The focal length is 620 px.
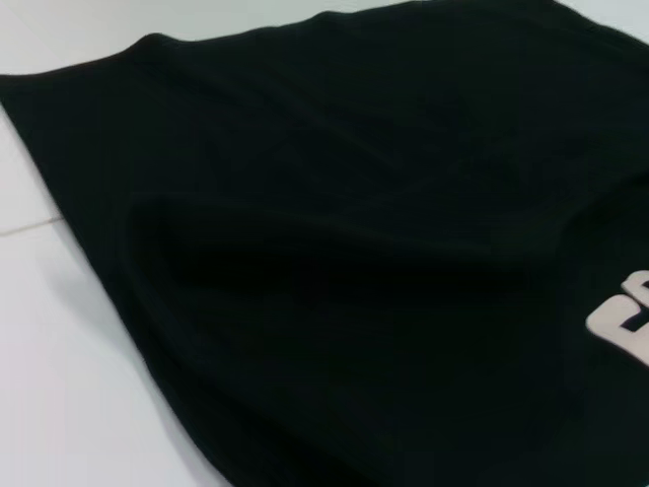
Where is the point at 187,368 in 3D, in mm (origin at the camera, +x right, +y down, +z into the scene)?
(-53, 49, 250)

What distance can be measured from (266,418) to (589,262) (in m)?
0.192

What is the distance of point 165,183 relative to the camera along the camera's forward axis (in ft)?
1.152

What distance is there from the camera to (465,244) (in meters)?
0.313

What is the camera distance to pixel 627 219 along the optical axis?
1.164ft

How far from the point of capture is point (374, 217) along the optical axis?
13.34 inches

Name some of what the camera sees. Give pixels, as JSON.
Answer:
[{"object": "black shirt", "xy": [385, 254]}]

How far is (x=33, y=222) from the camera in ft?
1.051

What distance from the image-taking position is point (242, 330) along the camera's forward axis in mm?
272

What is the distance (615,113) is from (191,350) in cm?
36.3

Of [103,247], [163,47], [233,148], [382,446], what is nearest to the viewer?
[382,446]

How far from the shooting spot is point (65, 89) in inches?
16.66

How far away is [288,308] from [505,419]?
0.103 m

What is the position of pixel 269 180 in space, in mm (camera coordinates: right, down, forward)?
(-28, -39, 361)

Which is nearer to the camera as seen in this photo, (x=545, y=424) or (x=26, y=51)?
(x=545, y=424)

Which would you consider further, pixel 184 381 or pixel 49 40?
pixel 49 40

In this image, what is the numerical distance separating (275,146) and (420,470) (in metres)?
0.226

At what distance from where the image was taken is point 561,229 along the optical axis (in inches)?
13.34
